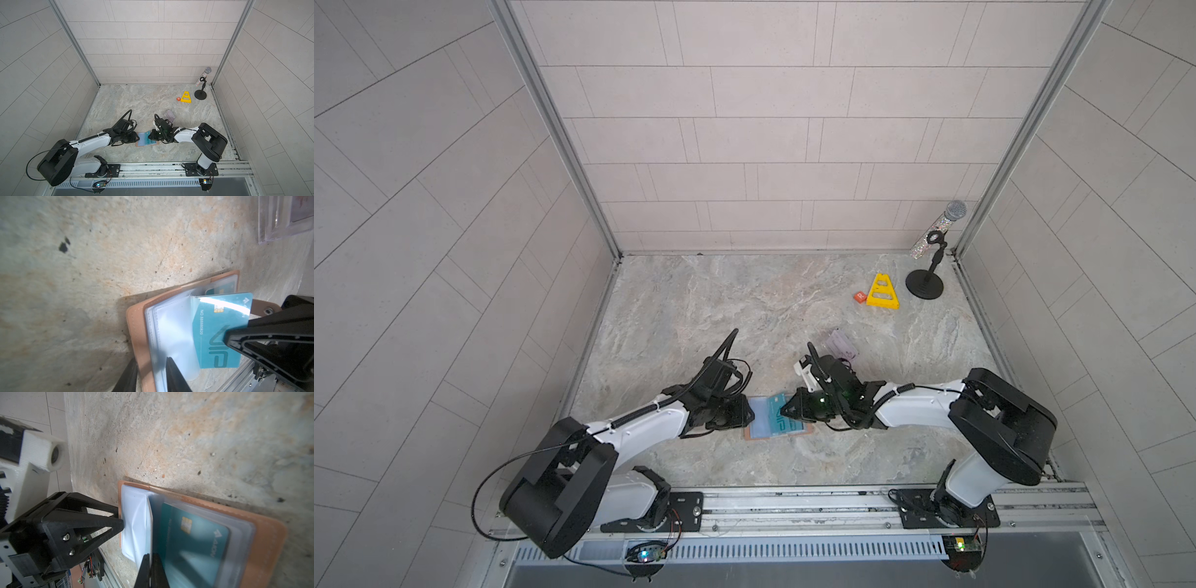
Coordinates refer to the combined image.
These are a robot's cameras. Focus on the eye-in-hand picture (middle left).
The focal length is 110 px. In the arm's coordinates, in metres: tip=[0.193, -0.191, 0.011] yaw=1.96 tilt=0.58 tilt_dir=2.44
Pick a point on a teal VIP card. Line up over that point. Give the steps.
Teal VIP card: pixel (219, 331)
Going straight down, the gripper lands at: (148, 360)
Error right in the image ≈ 0.075 m
Error up in the image ≈ 0.015 m
Image right, in the arm's axes = (cos(yaw), sin(yaw)) = (cos(1.96), sin(1.96)) = (-0.379, 0.925)
Image up, in the arm's axes = (-sin(yaw), cos(yaw)) = (-0.925, -0.379)
Move = error right × image right + error up × image up = 0.075 × (-0.379, 0.925) + 0.015 × (-0.925, -0.379) = (-0.042, 0.064) m
New position = tip + move = (0.193, -0.191) + (-0.042, 0.064) = (0.151, -0.127) m
Distance to move = √((-0.042)² + 0.064²) = 0.077 m
Lined up to begin with (within 0.02 m)? 0.077 ≥ 0.02, so no
